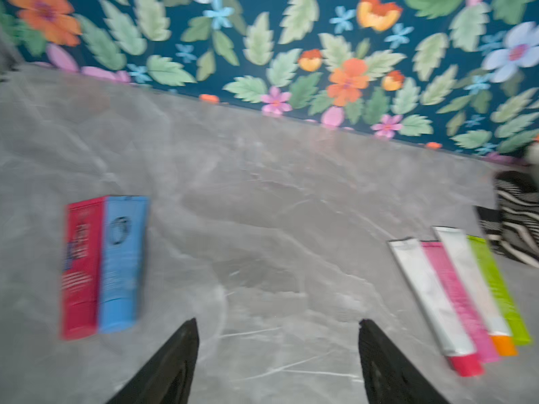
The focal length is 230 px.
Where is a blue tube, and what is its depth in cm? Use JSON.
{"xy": [126, 209], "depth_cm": 27.2}
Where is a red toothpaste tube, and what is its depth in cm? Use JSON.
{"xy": [81, 272], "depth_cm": 22.4}
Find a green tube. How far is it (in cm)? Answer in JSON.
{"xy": [487, 265], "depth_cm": 34.6}
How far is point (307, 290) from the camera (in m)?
0.283
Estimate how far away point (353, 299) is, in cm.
28.9
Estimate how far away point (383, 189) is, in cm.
40.0
